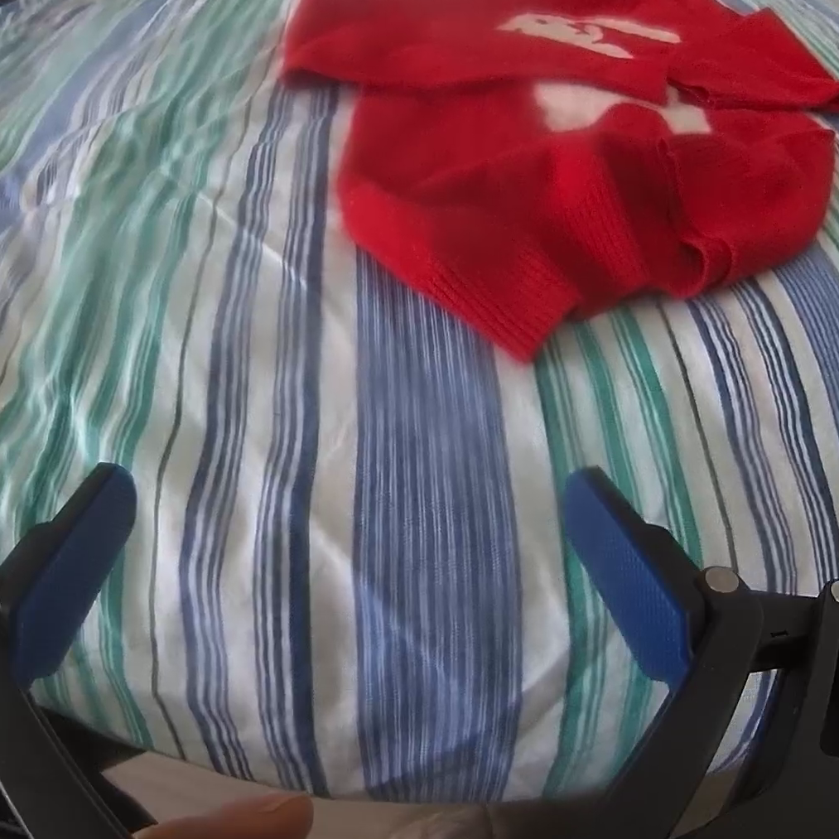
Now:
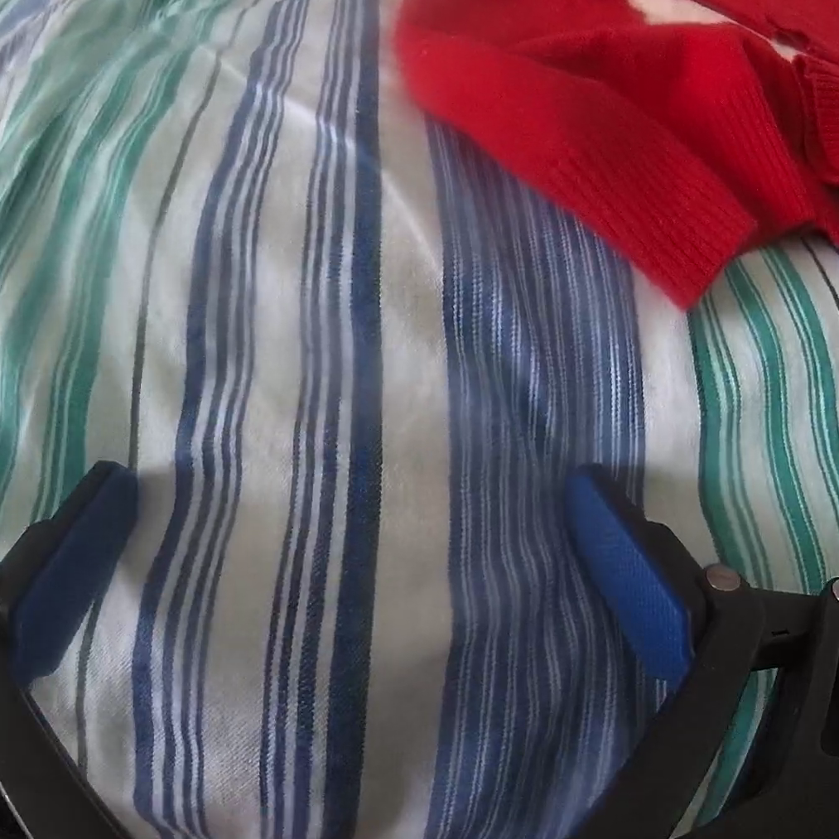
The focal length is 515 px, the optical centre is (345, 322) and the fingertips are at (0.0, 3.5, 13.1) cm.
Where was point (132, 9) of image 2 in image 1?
[144, 148]
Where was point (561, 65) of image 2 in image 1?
[448, 200]
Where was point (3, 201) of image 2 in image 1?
[76, 323]
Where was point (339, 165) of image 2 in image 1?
[296, 298]
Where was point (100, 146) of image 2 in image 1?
[141, 283]
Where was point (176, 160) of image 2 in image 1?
[193, 293]
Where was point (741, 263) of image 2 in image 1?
[588, 324]
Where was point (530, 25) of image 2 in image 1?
[442, 151]
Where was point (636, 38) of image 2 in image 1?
[511, 161]
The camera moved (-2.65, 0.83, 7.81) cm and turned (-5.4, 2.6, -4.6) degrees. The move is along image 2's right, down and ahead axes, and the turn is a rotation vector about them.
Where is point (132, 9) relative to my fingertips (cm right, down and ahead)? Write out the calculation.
Same point in image 1: (144, 148)
Lens distortion: too large to triangulate
Estimated depth ~ 21.5 cm
Right of the camera ~ -11.1 cm
Down from the camera ~ -16.3 cm
Offset = (right, down, depth) - fingertips = (-11.1, -16.3, 21.5) - (0.0, 3.5, 13.1) = (-11.1, -19.8, 8.4) cm
Between the fingers? no
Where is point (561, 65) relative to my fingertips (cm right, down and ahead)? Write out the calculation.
Same point in image 1: (448, 200)
Lens distortion: too large to triangulate
Estimated depth ~ 13.6 cm
Right of the camera ~ 6.8 cm
Down from the camera ~ -8.0 cm
Offset = (right, down, depth) - fingertips = (6.8, -8.0, 13.6) - (0.0, 3.5, 13.1) = (6.8, -11.5, 0.5) cm
Between the fingers? no
